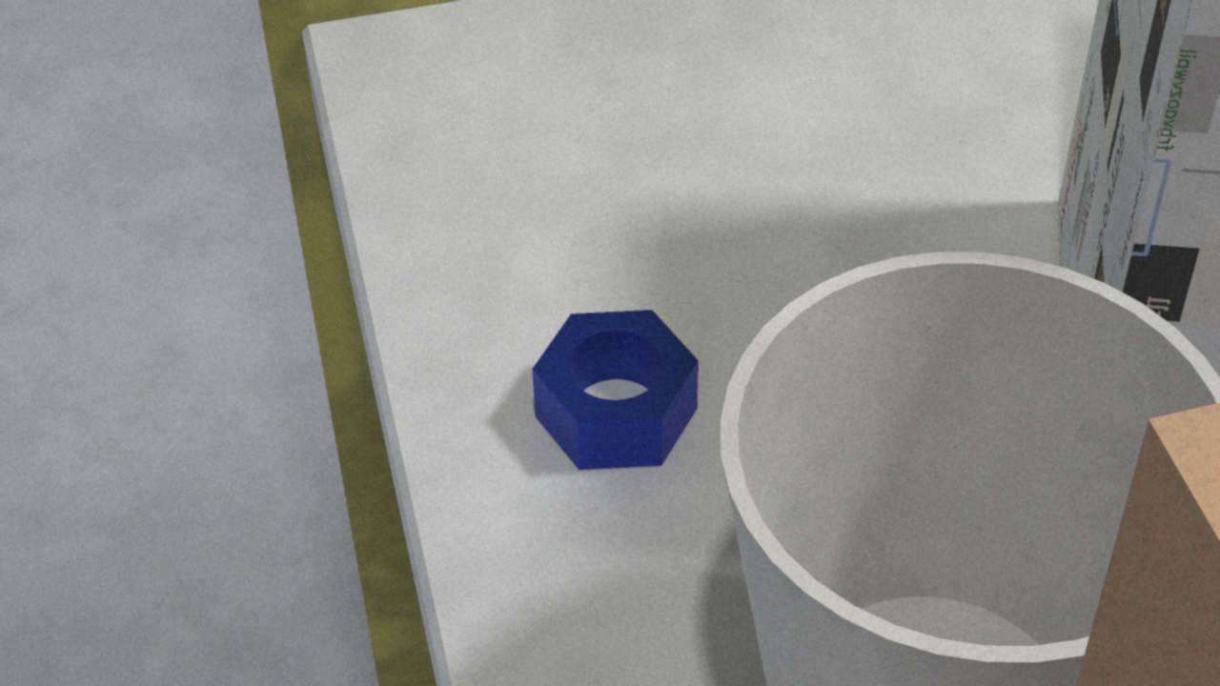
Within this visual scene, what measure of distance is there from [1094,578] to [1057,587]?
0.013m

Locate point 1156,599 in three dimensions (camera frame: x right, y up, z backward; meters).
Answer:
(0.052, -0.024, -0.200)

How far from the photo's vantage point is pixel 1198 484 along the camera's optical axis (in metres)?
0.188

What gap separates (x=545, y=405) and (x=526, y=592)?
45 mm

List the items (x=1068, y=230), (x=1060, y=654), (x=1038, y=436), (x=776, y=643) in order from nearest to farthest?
1. (x=1060, y=654)
2. (x=776, y=643)
3. (x=1038, y=436)
4. (x=1068, y=230)

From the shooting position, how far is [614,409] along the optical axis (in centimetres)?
46.0

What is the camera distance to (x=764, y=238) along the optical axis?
1.700 ft

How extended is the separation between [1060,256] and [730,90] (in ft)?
0.326

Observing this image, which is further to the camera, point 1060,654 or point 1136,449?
point 1136,449

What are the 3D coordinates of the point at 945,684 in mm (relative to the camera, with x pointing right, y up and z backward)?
(54, -55, -338)

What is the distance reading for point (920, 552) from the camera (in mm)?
433

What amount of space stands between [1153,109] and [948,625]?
0.116 m

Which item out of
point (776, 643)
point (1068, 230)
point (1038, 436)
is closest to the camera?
point (776, 643)

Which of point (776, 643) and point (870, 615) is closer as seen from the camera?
point (870, 615)

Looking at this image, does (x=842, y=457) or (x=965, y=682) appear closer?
(x=965, y=682)

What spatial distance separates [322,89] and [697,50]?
0.100 metres

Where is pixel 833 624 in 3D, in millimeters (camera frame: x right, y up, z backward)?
(36, -45, -339)

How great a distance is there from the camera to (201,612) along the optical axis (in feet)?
4.723

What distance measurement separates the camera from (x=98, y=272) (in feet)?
5.433

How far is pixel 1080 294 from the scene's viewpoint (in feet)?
1.257

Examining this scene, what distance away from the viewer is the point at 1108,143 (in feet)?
1.459

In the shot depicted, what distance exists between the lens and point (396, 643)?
797mm

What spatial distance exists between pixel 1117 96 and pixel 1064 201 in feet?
0.259
